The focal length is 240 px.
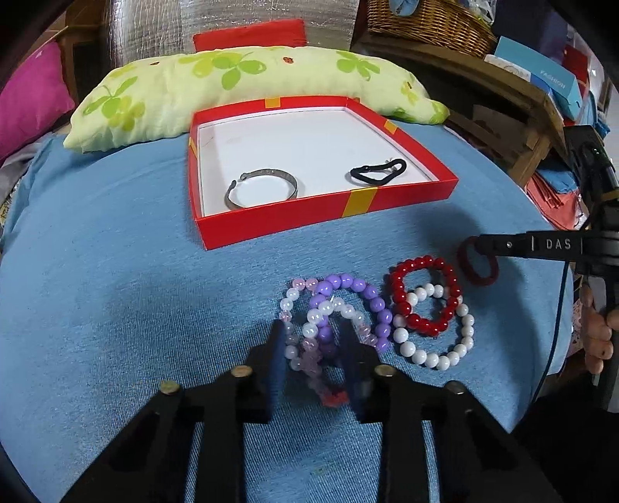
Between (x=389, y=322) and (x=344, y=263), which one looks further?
(x=344, y=263)

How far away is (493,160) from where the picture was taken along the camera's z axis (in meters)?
0.621

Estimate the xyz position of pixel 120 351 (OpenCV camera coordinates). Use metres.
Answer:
(-0.122, 0.056, 0.110)

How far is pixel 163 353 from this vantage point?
116 mm

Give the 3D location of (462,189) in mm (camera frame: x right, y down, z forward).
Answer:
(214, -106, 268)

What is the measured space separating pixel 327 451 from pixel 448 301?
12.4cm

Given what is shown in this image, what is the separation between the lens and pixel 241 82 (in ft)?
0.922

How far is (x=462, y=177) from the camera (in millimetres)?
294

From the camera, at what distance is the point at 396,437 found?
4.7 cm

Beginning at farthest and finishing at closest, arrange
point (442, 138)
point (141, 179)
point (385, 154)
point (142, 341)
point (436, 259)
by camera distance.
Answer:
point (442, 138)
point (385, 154)
point (141, 179)
point (436, 259)
point (142, 341)

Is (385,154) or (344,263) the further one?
(385,154)

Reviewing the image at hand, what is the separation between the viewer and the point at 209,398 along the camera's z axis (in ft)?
0.205

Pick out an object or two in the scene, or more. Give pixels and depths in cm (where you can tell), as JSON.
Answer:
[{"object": "red box", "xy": [305, 214], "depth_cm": 17.5}, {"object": "pink bead bracelet", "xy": [310, 358]}]

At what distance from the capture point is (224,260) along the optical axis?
0.527 feet

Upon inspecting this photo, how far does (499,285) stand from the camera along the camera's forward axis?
172 mm

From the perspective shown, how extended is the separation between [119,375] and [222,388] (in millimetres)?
100

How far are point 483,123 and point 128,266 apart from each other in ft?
3.485

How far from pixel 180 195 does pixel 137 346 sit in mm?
149
